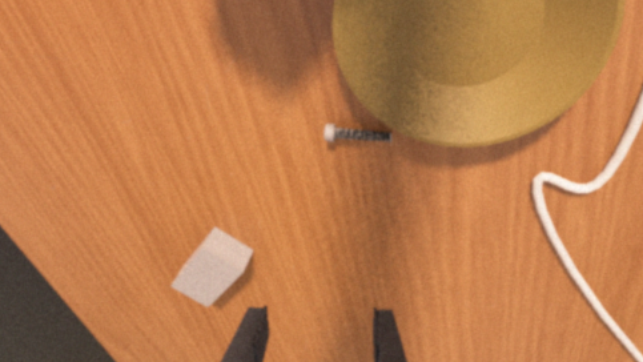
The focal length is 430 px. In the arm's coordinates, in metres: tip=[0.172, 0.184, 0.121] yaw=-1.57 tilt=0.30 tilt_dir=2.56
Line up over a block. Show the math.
Block: at (212, 268)
Spot straight below the gripper: (384, 76)
Gap right in the image ≈ -0.148 m
Gap up in the image ≈ -0.195 m
Image right, in the arm's axes = (cos(yaw), sin(yaw)) = (cos(-1.57), sin(-1.57)) = (0.001, -1.000)
Image up, in the arm's axes = (-sin(yaw), cos(yaw)) = (1.000, 0.001)
Move = gap right * image right + gap up * image up = -0.148 * (0.001, -1.000) + (-0.195) * (1.000, 0.001) = (-0.195, 0.148) m
Target = tip + move = (0.172, 0.184) + (-0.195, 0.148) = (-0.023, 0.332) m
Distance to move = sqrt((-0.195)^2 + 0.148^2) = 0.245 m
Already lined up (within 0.02 m)? 0.245 >= 0.02, so no
